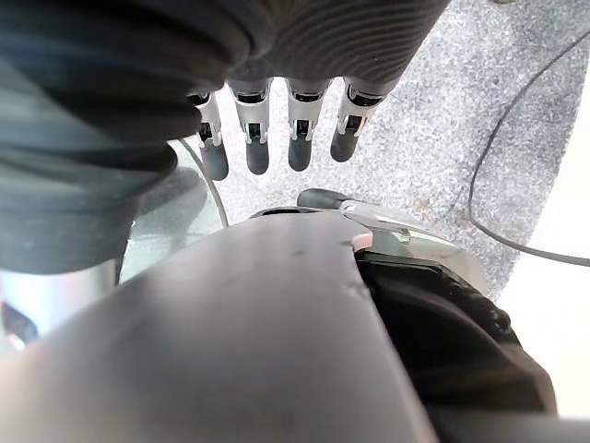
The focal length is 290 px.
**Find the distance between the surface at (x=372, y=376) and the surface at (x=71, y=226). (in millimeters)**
approx 69 millimeters

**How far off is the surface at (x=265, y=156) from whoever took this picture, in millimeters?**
Roughly 201 millimeters.

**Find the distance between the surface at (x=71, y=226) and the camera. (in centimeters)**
It's roughly 5.8 centimeters from the lens.

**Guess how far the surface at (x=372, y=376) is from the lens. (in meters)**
It's 0.064 meters away.

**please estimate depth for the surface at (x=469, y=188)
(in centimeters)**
Estimated at 60.9 centimeters.

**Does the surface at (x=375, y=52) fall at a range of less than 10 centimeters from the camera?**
yep

